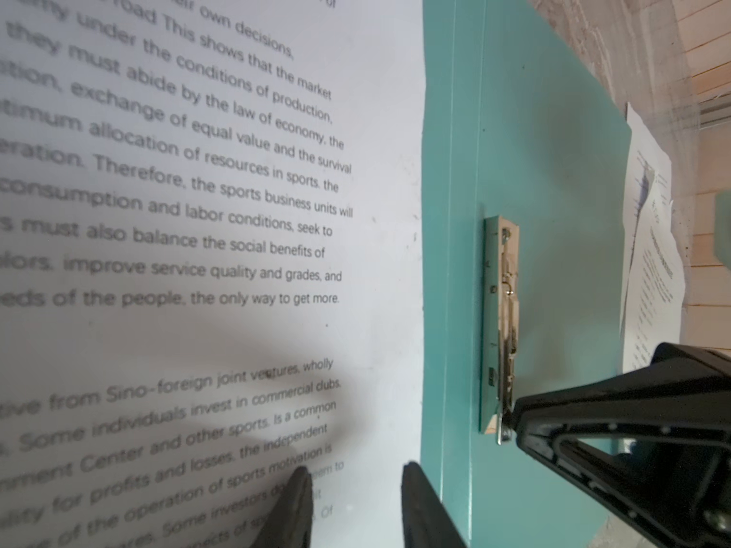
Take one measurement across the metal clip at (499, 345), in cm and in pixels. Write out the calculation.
True size ≈ 9.7 cm
Opposite edges: (497, 443), (502, 218)
Size in pixels = √((502 − 497)² + (443 − 218)²) = 225 px
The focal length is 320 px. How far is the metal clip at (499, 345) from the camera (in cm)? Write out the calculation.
Depth = focal length × true size / size in pixels = 320 × 9.7 / 225 = 13.8 cm
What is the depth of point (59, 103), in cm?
6.2
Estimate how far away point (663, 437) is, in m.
0.117
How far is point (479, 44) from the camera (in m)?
0.142
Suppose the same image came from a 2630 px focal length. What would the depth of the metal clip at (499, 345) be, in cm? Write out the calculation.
Depth = focal length × true size / size in pixels = 2630 × 9.7 / 225 = 113.4 cm
